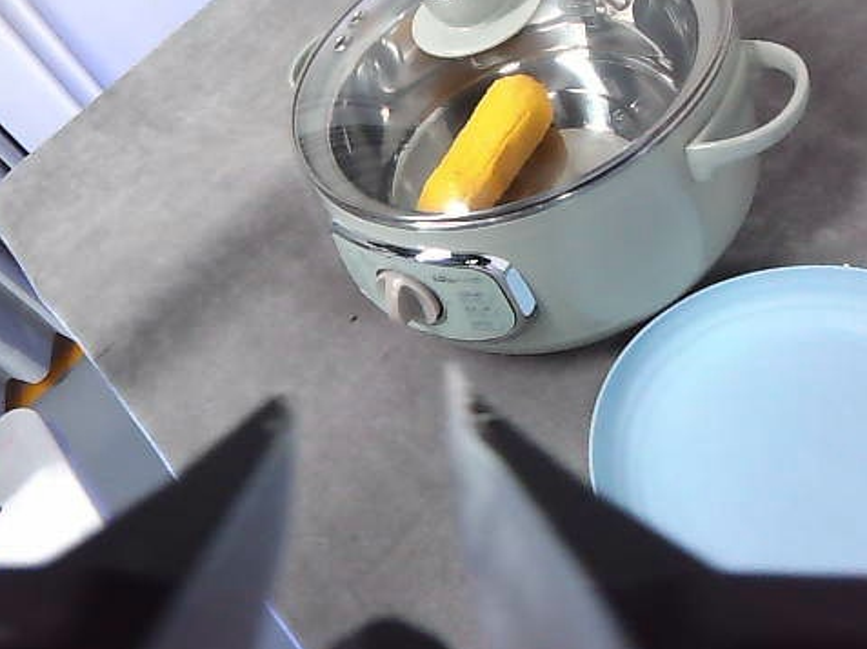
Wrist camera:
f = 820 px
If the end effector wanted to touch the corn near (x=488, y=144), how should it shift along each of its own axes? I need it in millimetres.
right by 65; down by 41; forward by 347
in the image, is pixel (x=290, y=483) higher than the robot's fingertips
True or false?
false
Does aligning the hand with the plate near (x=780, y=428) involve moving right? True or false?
true
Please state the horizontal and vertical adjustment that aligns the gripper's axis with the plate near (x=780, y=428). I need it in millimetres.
right by 191; down by 146
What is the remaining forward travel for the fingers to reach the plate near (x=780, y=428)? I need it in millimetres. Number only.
217
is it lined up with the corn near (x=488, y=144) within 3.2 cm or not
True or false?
false
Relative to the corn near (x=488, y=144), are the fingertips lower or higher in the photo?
lower
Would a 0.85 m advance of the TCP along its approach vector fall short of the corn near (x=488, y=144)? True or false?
false
